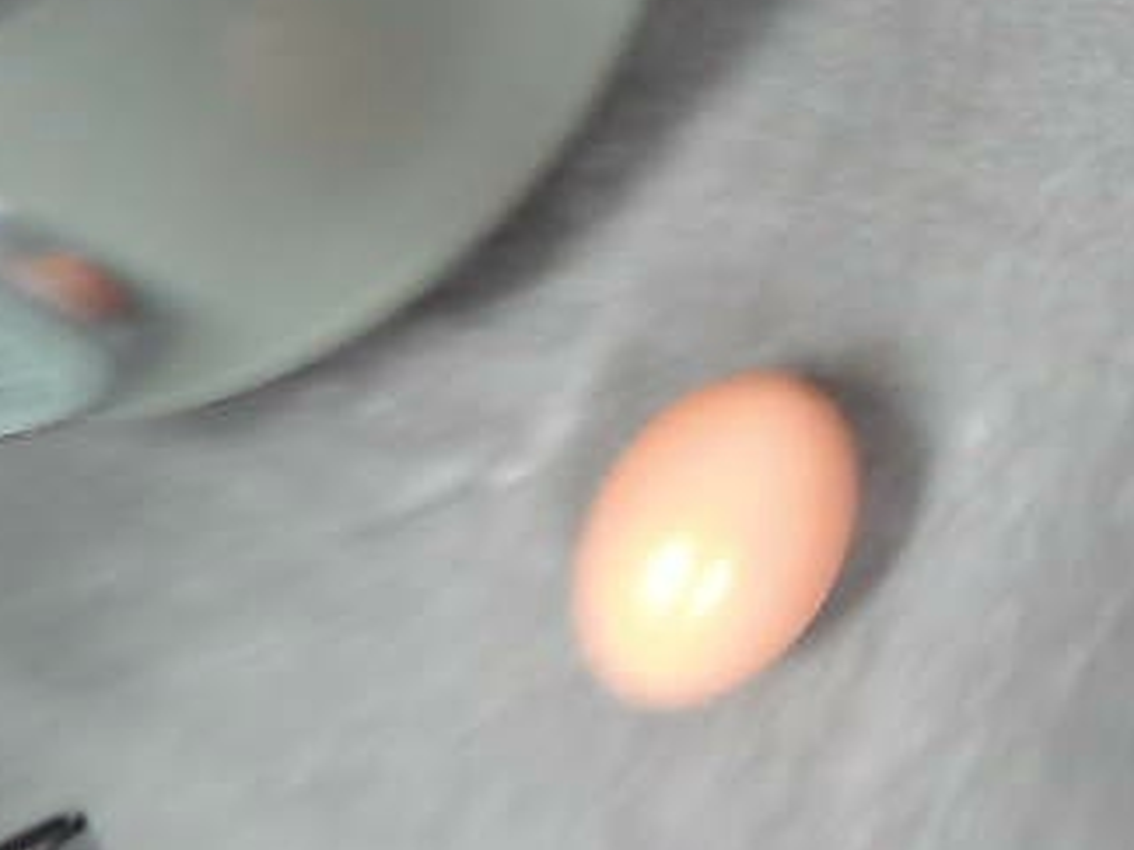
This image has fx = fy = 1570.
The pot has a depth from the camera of 24.1 centimeters.
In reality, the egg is 4.4 centimeters wide.
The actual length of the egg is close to 6.3 centimeters.
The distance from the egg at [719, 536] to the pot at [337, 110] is 9.0 centimeters.
